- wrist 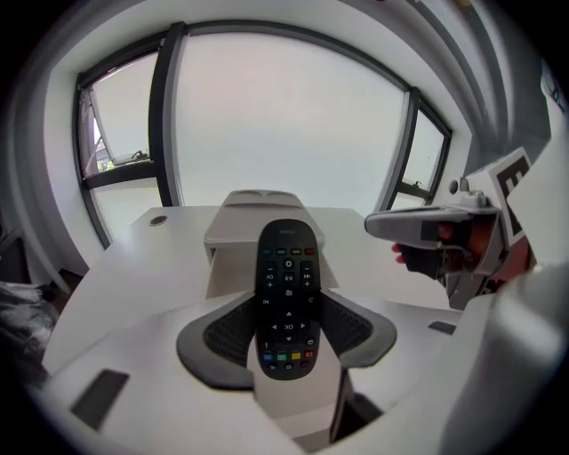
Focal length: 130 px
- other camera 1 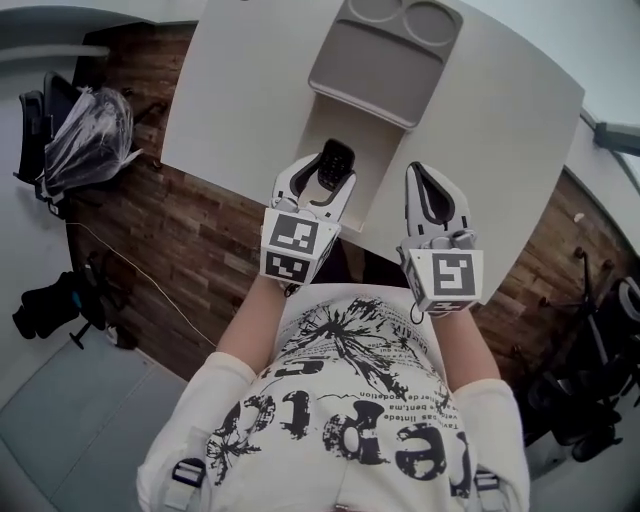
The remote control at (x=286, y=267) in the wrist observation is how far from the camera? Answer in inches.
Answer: 3.7 inches
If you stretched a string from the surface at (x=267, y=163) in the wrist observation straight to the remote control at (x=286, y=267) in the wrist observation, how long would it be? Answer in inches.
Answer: 30.7 inches
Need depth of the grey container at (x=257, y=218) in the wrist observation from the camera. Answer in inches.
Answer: 10.1 inches
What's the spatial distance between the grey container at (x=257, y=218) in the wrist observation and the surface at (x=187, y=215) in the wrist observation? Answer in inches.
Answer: 11.9 inches
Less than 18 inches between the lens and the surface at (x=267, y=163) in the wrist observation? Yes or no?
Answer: no
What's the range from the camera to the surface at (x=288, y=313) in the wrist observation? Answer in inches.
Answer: 3.4 inches
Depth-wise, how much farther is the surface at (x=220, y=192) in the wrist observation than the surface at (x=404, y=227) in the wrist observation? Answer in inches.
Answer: 26.6 inches
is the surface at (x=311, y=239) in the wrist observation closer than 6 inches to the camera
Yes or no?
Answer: yes
